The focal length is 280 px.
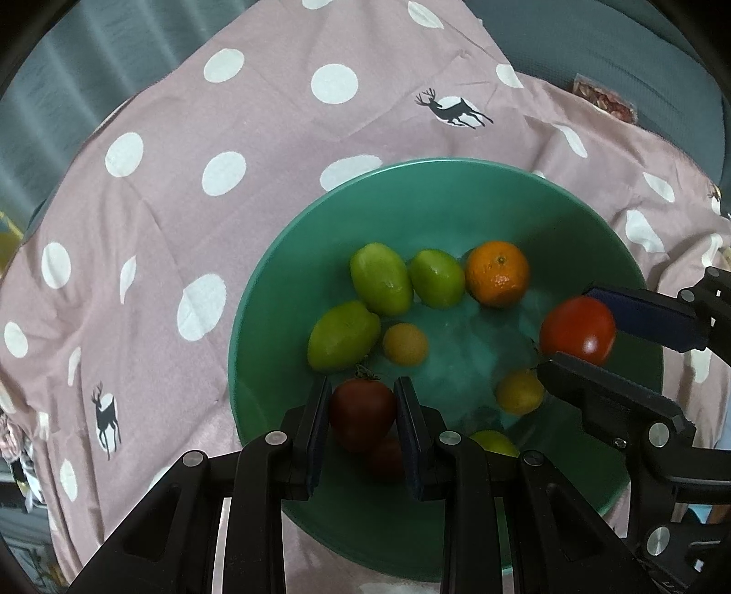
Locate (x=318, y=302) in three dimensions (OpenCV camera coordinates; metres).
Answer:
(-0.028, -0.006, 0.175)

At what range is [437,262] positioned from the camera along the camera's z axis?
158 mm

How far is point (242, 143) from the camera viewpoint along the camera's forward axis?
31.0cm

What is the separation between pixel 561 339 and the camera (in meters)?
0.078

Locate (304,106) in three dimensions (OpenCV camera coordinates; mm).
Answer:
(-82, -287, 310)

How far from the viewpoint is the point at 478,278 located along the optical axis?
0.160 meters

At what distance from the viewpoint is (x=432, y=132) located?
294 mm

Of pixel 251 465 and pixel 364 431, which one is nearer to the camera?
pixel 251 465

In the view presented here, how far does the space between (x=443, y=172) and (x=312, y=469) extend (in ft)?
0.537

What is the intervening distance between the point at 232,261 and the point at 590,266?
290 mm

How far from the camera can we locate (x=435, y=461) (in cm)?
7.2

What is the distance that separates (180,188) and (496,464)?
17.11 inches

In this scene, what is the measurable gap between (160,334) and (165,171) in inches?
9.46

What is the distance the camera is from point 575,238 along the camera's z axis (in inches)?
4.88

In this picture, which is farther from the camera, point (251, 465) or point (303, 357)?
point (303, 357)

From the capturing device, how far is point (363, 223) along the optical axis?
0.558 feet

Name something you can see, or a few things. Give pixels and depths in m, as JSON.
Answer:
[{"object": "green bowl", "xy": [273, 293], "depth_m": 0.145}, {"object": "bright red tomato", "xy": [577, 330], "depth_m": 0.073}, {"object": "dark red tomato", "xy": [362, 413], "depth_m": 0.103}, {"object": "mandarin", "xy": [499, 274], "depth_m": 0.153}]

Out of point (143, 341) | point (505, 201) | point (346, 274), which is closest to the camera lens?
point (505, 201)
